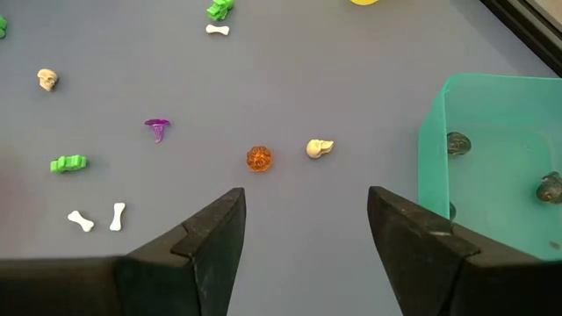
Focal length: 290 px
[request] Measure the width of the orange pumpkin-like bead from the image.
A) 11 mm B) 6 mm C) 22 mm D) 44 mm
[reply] C
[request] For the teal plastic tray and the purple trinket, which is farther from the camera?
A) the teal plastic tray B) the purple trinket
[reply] B
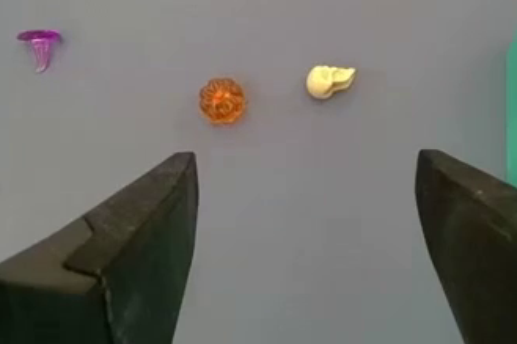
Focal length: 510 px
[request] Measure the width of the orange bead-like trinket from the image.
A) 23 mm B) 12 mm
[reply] A
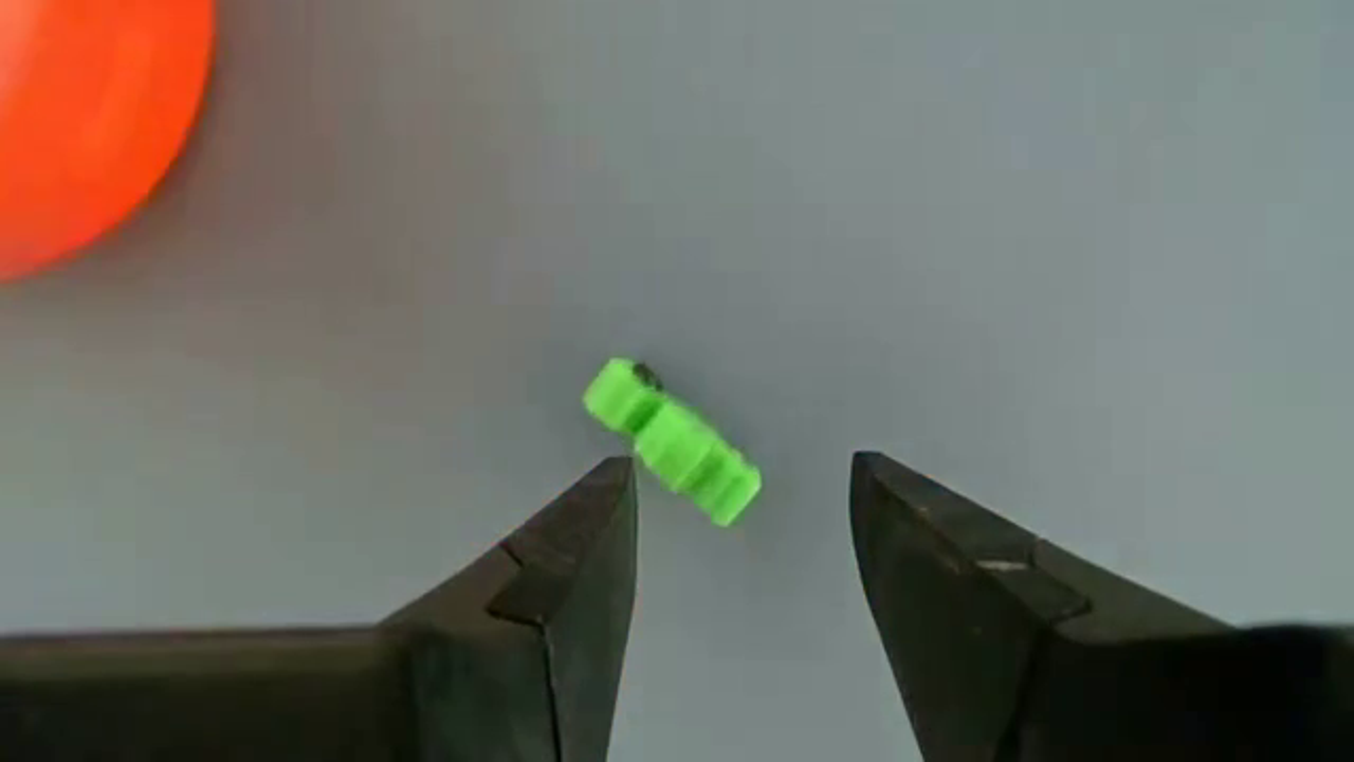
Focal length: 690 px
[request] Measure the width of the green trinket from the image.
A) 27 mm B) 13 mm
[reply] B
